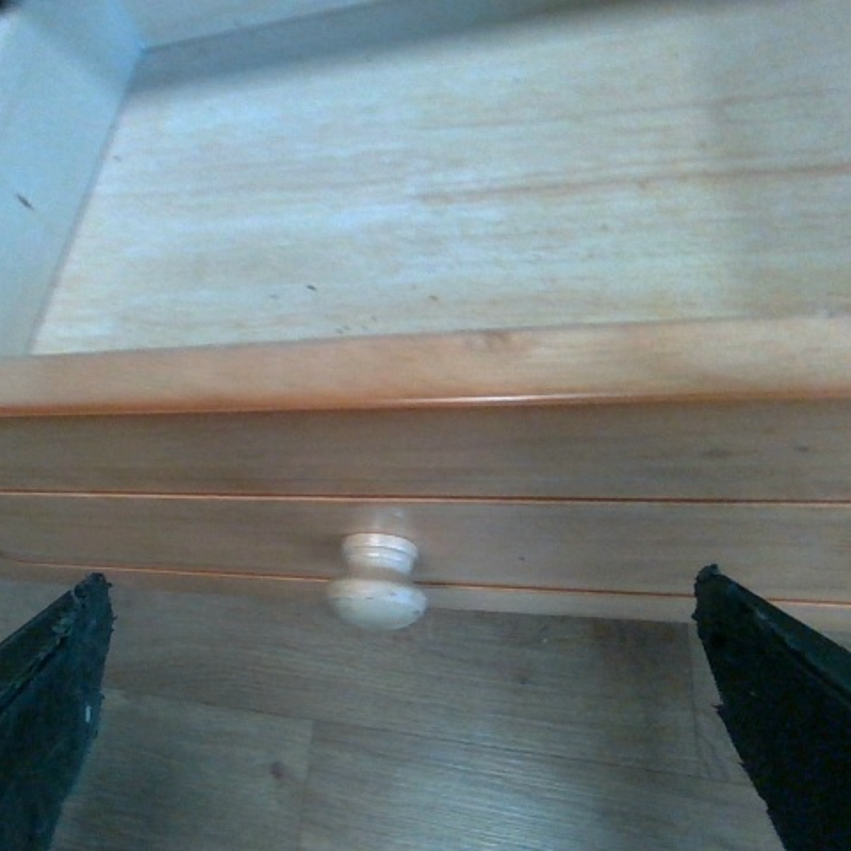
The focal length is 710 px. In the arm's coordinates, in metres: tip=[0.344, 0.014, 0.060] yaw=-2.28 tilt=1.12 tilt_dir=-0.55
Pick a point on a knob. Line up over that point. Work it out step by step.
Knob: at (378, 582)
Where the gripper would land: (545, 813)
Gap right in the image ≈ -0.016 m
Gap up in the image ≈ 0.025 m
Image right, in the arm's axes = (cos(yaw), sin(yaw)) = (cos(-2.28), sin(-2.28)) = (-0.651, -0.759)
Image up, in the arm's axes = (-sin(yaw), cos(yaw)) = (0.759, -0.651)
Move = gap right × image right + gap up × image up = -0.016 × (-0.651, -0.759) + 0.025 × (0.759, -0.651) = (0.029, -0.004) m
Goal = tip + move = (0.344, 0.014) + (0.029, -0.004) = (0.373, 0.010) m
Distance to move = √(0.029² + (-0.004)²) = 0.029 m
Already lined up (within 0.02 m)? 0.029 ≥ 0.02, so no
